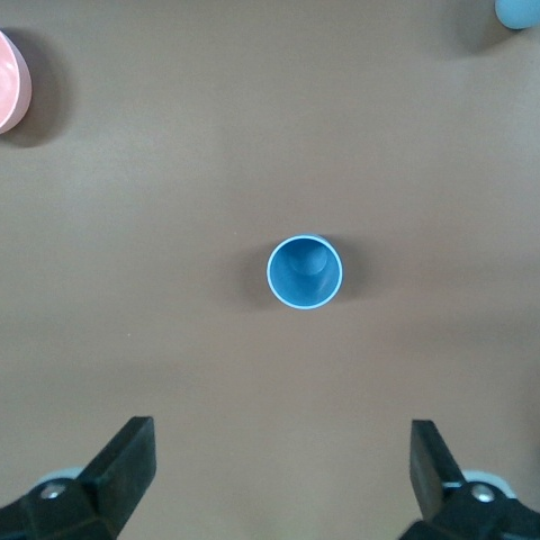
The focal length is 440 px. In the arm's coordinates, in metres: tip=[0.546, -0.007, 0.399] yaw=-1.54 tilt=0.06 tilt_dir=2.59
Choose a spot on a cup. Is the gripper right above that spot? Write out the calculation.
Cup: at (304, 264)
Spot straight below the gripper: (313, 267)
Gap right in the picture ≈ -0.012 m
Gap up in the picture ≈ 0.003 m
Picture right, in the arm's axes = (cos(yaw), sin(yaw)) = (cos(-1.54), sin(-1.54)) = (0.031, -1.000)
Picture up, in the arm's axes = (-sin(yaw), cos(yaw)) = (1.000, 0.031)
Move = gap right * picture right + gap up * picture up = -0.012 * (0.031, -1.000) + 0.003 * (1.000, 0.031) = (0.003, 0.012) m
Target = tip + move = (0.546, -0.007) + (0.003, 0.012) = (0.549, 0.005) m
Distance to move = sqrt(0.003^2 + 0.012^2) = 0.012 m
Lined up (within 0.02 m)? 0.012 < 0.02, so yes
